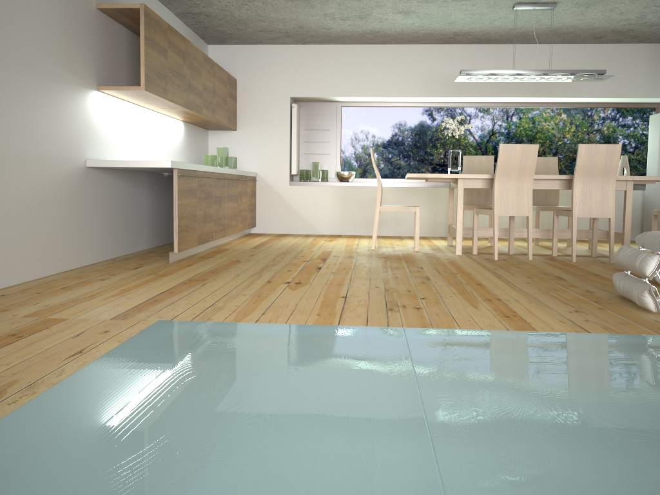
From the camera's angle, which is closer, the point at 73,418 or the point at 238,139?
the point at 73,418

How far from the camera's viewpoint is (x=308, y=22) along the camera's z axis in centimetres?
636

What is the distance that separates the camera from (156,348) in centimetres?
215

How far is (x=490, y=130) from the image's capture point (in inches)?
303

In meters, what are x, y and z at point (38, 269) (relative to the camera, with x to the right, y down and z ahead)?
(-1.89, 0.26, 3.71)

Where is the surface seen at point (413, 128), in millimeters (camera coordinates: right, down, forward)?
(1134, -1383, 7762)

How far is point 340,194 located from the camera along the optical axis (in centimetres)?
746

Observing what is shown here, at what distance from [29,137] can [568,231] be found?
480 cm

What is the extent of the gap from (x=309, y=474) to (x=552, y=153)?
728 centimetres

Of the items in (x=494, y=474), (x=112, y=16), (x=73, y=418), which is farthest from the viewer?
(x=112, y=16)

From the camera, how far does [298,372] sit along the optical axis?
1.89 metres

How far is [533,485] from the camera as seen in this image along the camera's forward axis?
46.8 inches

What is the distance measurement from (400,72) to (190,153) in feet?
9.29

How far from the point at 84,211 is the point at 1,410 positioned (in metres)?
2.99

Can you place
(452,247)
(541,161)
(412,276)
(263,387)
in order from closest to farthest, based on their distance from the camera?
(263,387) < (412,276) < (452,247) < (541,161)

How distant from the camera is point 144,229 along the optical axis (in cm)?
543

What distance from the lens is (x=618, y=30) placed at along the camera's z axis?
6.52 metres

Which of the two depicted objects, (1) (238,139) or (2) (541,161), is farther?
(1) (238,139)

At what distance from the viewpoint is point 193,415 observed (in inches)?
60.0

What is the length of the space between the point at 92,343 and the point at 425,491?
1.53 metres

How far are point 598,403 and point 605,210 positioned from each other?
3.72 meters

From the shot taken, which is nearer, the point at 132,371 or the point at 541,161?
the point at 132,371

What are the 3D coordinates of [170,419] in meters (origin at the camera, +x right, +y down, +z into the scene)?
(-0.42, 0.50, 1.49)
